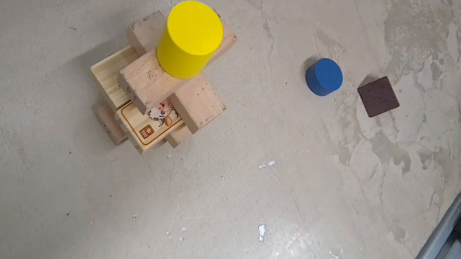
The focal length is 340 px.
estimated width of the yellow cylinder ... 1.1 inches.
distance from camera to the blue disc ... 12.2 inches.
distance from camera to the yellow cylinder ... 6.8 inches.
